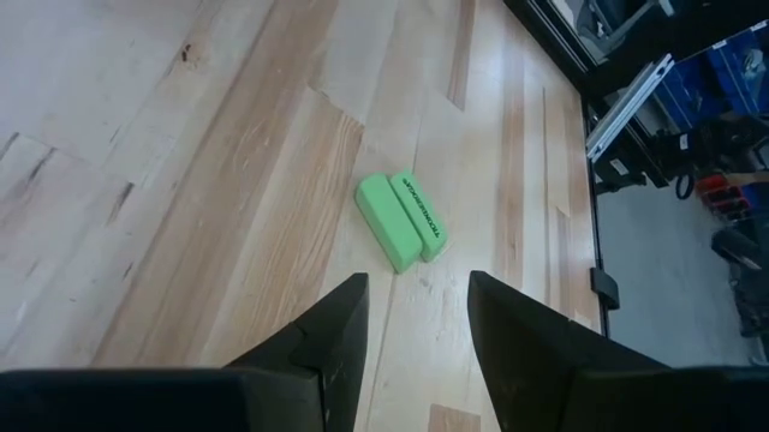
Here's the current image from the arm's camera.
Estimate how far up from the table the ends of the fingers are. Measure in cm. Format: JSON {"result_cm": 9.5}
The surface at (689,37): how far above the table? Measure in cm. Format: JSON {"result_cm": 13.1}
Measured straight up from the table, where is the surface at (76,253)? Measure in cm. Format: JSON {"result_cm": 0.0}
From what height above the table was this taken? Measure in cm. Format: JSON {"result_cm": 17.2}
